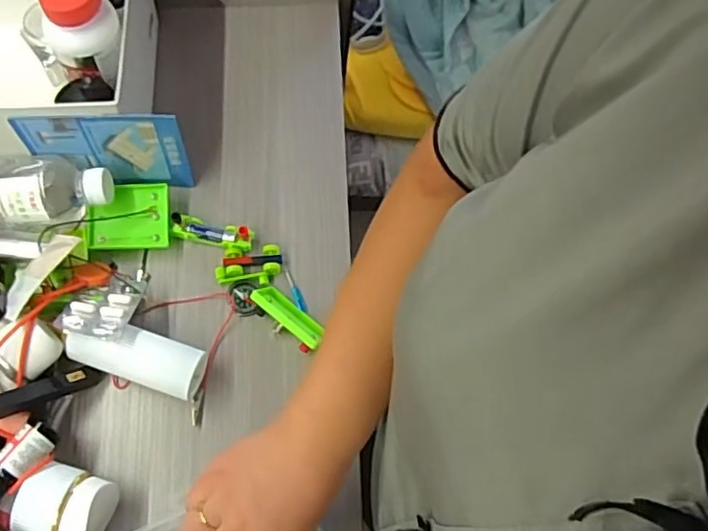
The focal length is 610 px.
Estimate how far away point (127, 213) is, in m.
0.552
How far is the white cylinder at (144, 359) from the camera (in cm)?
51.8
